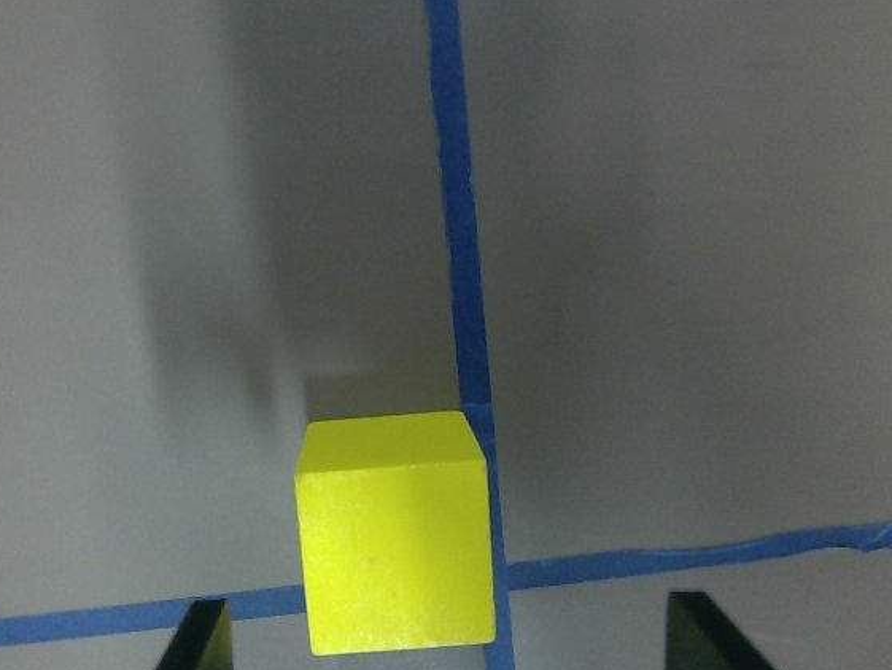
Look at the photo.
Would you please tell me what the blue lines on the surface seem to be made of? They seem to be made of adhesive tape.
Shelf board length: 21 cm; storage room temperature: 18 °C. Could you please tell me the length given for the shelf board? The shelf board's length is given as 21 cm.
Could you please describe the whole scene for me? A bright yellow block sits on a plain gray surface marked with crossing strips of blue tape. The block rests beside the vertical strip and covers part of the horizontal one. Two dark gripper tips show at the bottom edge of the photo.
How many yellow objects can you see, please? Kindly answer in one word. One
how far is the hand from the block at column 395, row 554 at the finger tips ~34mm
